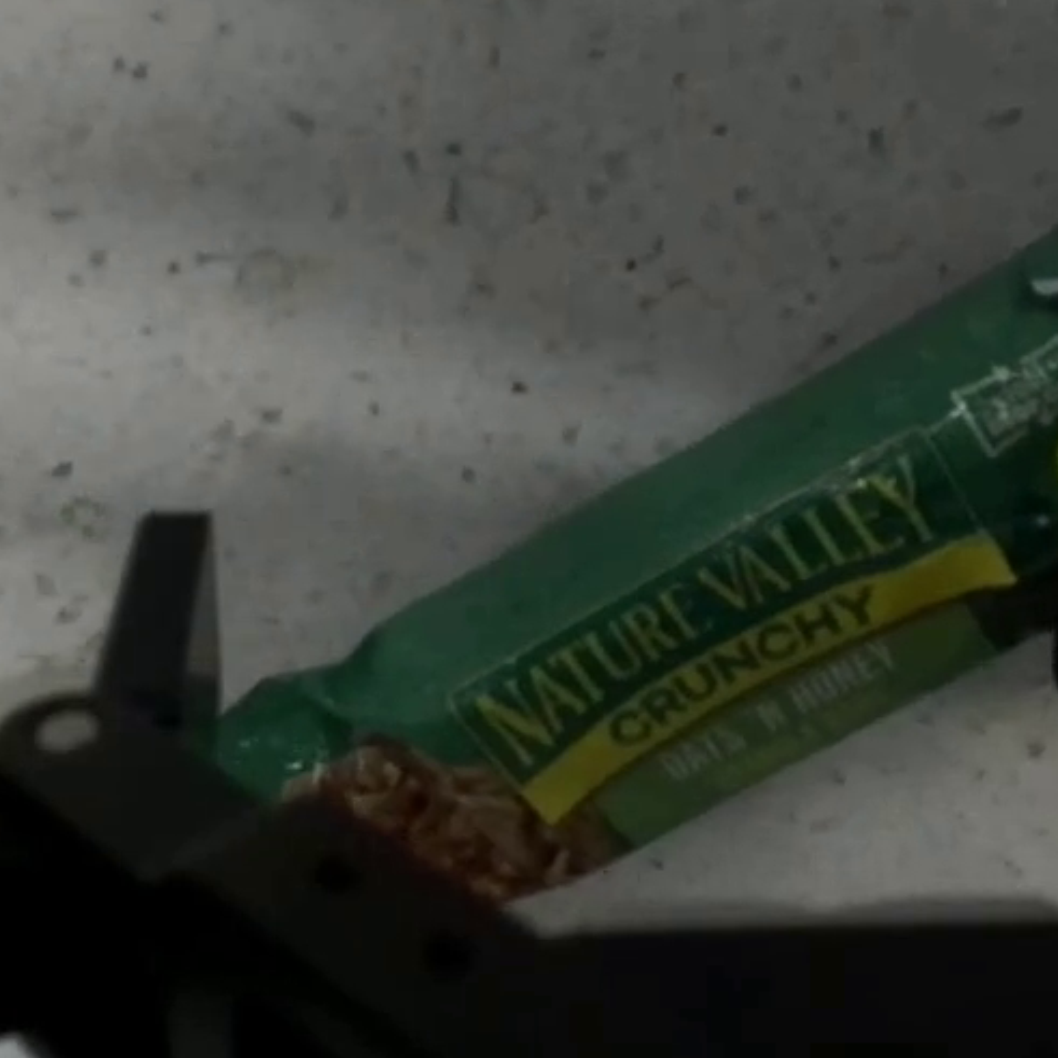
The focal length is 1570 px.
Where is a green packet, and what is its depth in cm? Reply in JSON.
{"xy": [811, 569], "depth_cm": 18.6}
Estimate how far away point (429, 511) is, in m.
0.209
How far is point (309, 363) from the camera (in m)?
0.198
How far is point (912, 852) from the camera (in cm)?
24.1
